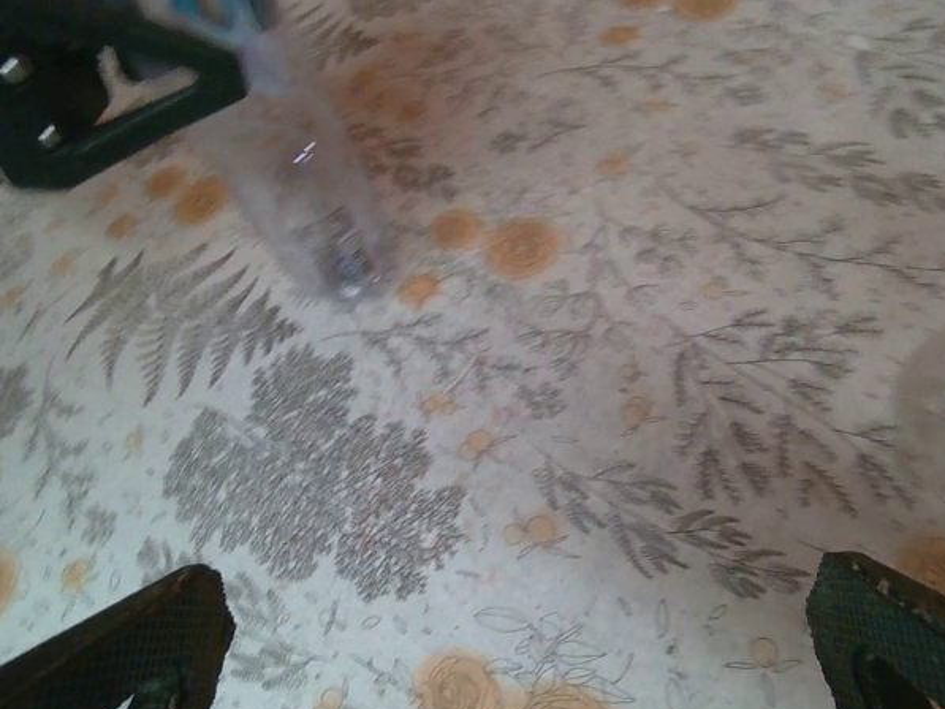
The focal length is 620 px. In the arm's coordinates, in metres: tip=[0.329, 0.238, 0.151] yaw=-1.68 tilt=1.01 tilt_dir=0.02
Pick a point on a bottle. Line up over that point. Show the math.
Bottle: at (279, 146)
Spot straight below the gripper: (604, 670)
Error right in the image ≈ -0.105 m
Error up in the image ≈ 0.186 m
Image right, in the arm's axes = (cos(yaw), sin(yaw)) = (cos(-1.68), sin(-1.68)) = (-0.109, -0.994)
Image up, in the arm's axes = (-sin(yaw), cos(yaw)) = (0.994, -0.109)
Move = error right × image right + error up × image up = -0.105 × (-0.109, -0.994) + 0.186 × (0.994, -0.109) = (0.196, 0.084) m
Target = tip + move = (0.329, 0.238) + (0.196, 0.084) = (0.525, 0.322) m
Distance to move = √(0.196² + 0.084²) = 0.213 m
Lined up already (within 0.02 m)? 0.213 ≥ 0.02, so no
